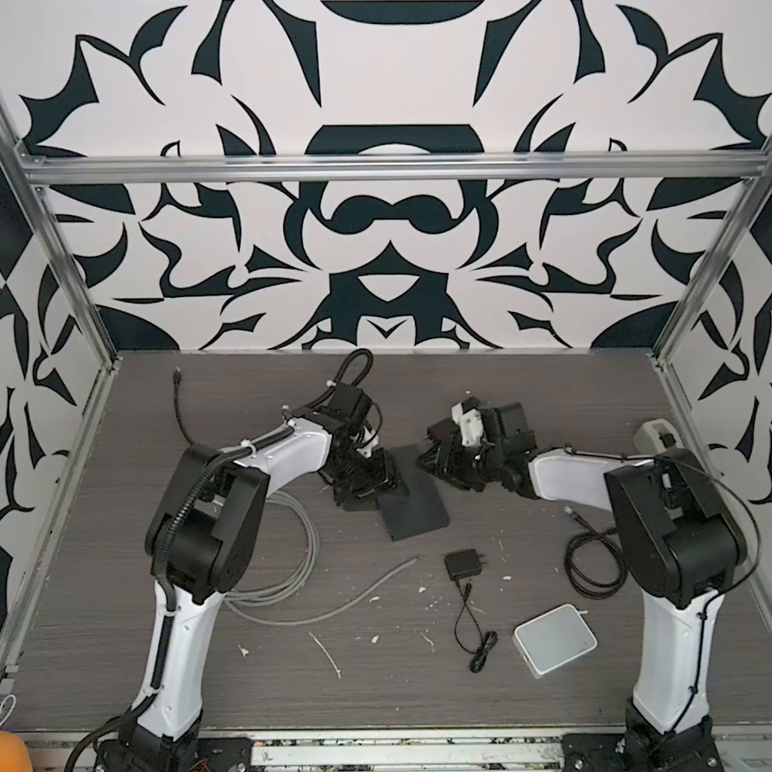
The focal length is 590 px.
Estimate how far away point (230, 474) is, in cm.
60.5
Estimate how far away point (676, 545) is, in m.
0.55
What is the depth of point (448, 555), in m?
0.93
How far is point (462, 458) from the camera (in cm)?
92.7
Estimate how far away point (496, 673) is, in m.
0.84
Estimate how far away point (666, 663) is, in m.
0.61
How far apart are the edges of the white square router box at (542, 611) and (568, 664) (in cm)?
7.6
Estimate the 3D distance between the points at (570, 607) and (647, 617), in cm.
27.1
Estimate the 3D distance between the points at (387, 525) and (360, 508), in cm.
6.0
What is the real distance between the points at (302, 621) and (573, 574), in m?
0.43
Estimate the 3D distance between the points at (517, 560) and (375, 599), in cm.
23.8
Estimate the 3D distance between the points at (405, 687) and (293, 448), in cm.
39.7
